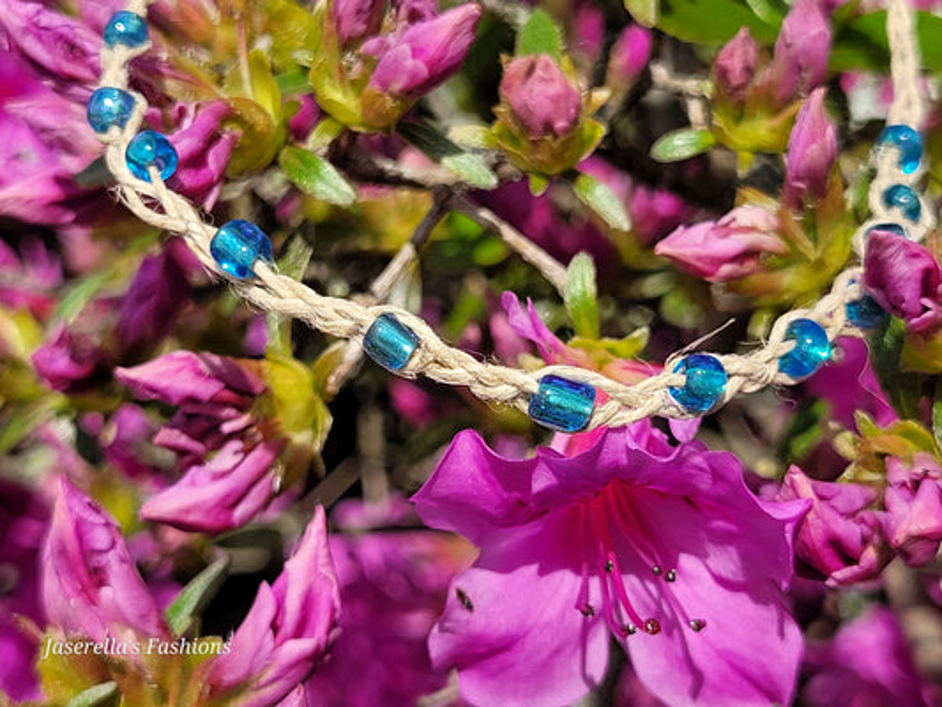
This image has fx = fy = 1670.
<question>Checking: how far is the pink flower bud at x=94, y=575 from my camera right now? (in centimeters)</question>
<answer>16.4 centimeters</answer>
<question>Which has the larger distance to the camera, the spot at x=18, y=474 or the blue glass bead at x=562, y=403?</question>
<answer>the spot at x=18, y=474</answer>
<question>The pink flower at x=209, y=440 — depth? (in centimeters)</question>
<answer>17.4 centimeters</answer>
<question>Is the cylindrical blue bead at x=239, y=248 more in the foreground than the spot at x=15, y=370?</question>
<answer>yes</answer>
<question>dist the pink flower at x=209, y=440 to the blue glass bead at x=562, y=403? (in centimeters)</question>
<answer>4.0 centimeters</answer>
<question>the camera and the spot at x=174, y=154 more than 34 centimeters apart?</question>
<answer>no</answer>
